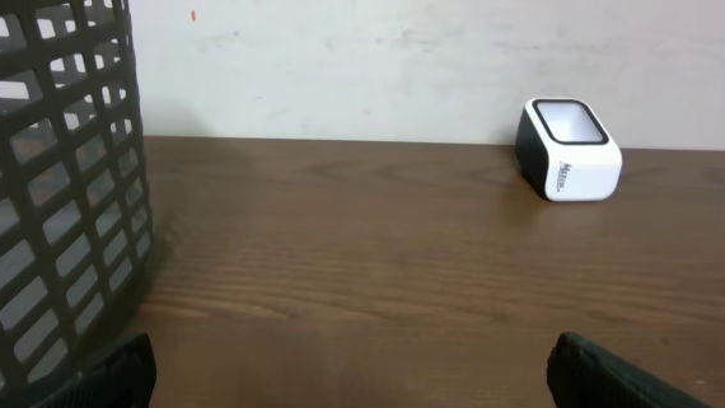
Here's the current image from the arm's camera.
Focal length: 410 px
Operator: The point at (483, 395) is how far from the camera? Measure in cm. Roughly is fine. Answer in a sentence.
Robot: The distance between the lens and the point at (483, 395) is 27 cm.
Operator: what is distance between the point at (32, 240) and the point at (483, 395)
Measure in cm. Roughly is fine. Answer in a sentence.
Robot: The distance from the point at (32, 240) to the point at (483, 395) is 27 cm.
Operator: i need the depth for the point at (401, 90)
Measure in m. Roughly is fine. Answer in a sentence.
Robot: In camera coordinates, the point at (401, 90) has a depth of 0.57 m.
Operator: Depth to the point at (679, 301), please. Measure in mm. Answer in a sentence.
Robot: The estimated depth of the point at (679, 301) from the camera is 348 mm.
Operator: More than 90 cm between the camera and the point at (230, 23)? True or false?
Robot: False
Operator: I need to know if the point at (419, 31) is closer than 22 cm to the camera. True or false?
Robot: False
